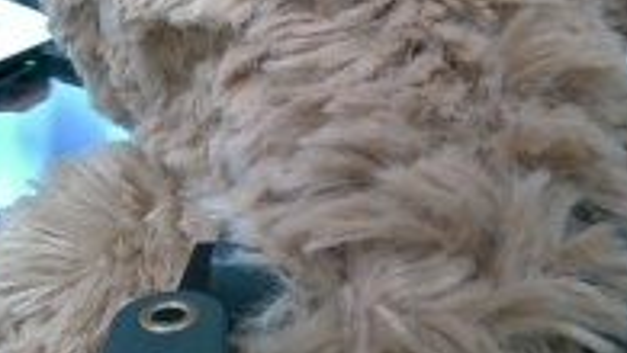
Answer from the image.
the spot at pixel 162,328 distance from lens (mm):
71
the spot at pixel 188,332 distance from lens (mm):
70
nearer of the spot at pixel 30,101 and the spot at pixel 210,280:
spot at pixel 210,280
true distance the spot at pixel 46,162 to the spot at pixel 30,101 (mm):
117
